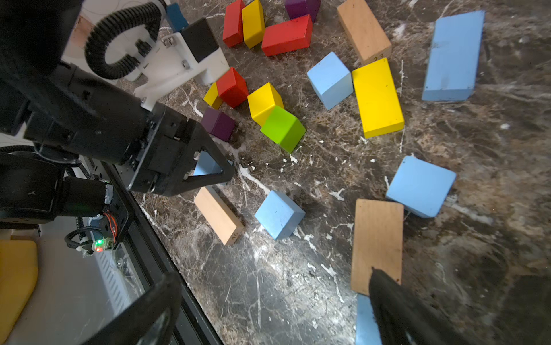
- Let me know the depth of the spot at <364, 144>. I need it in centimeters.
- 17.8 centimeters.
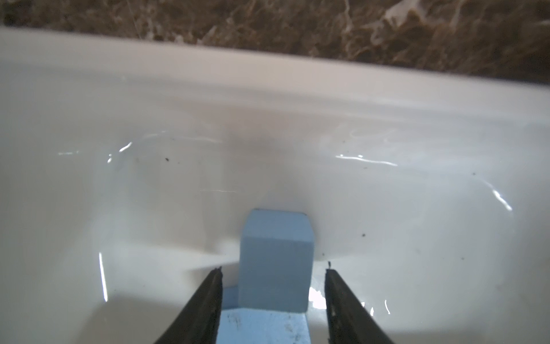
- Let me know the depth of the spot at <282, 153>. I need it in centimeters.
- 9.7 centimeters.
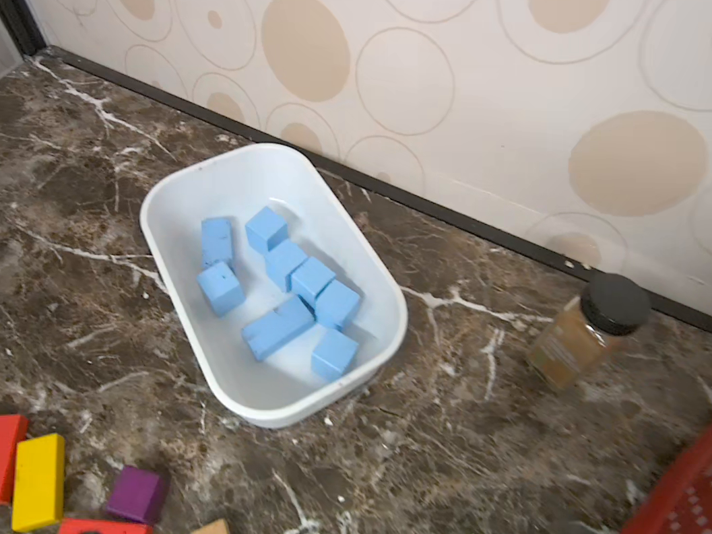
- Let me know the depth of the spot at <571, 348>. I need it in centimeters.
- 36.1 centimeters.
